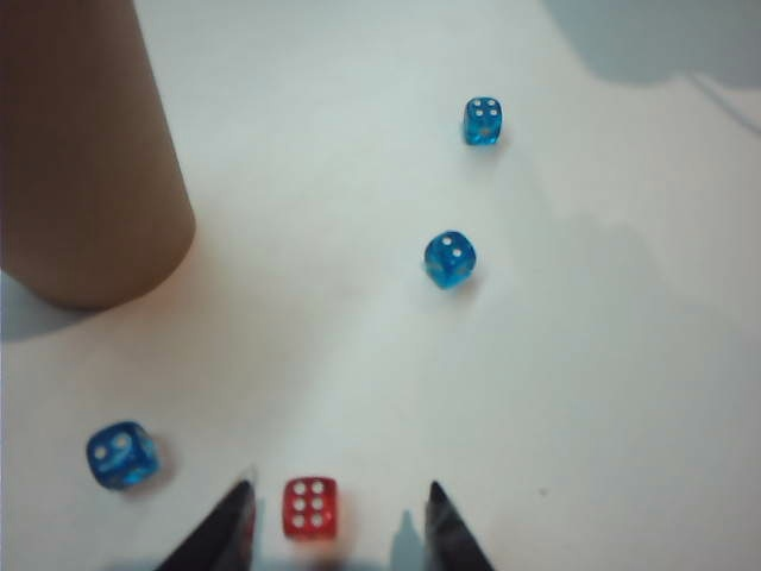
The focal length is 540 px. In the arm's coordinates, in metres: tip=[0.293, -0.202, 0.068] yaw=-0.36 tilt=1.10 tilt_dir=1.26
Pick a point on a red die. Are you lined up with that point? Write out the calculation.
Red die: at (310, 499)
Spot straight below the gripper: (362, 540)
Error right in the image ≈ -0.010 m
Error up in the image ≈ 0.007 m
Image right, in the arm's axes = (cos(yaw), sin(yaw)) = (cos(-0.36), sin(-0.36)) = (0.936, -0.352)
Image up, in the arm's axes = (-sin(yaw), cos(yaw)) = (0.352, 0.936)
Move = error right * image right + error up * image up = -0.010 * (0.936, -0.352) + 0.007 * (0.352, 0.936) = (-0.007, 0.010) m
Goal = tip + move = (0.293, -0.202) + (-0.007, 0.010) = (0.286, -0.192) m
Length of the move = sqrt((-0.007)^2 + 0.010^2) = 0.012 m
Lined up (within 0.02 m)? 0.012 < 0.02, so yes
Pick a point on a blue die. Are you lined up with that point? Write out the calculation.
Blue die: at (123, 458)
Spot straight below the gripper: (362, 540)
Error right in the image ≈ -0.054 m
Error up in the image ≈ 0.015 m
Image right, in the arm's axes = (cos(yaw), sin(yaw)) = (cos(-0.36), sin(-0.36)) = (0.936, -0.352)
Image up, in the arm's axes = (-sin(yaw), cos(yaw)) = (0.352, 0.936)
Move = error right * image right + error up * image up = -0.054 * (0.936, -0.352) + 0.015 * (0.352, 0.936) = (-0.045, 0.033) m
Goal = tip + move = (0.293, -0.202) + (-0.045, 0.033) = (0.248, -0.169) m
Length of the move = sqrt((-0.045)^2 + 0.033^2) = 0.056 m
Lined up (within 0.02 m)? 0.056 >= 0.02, so no
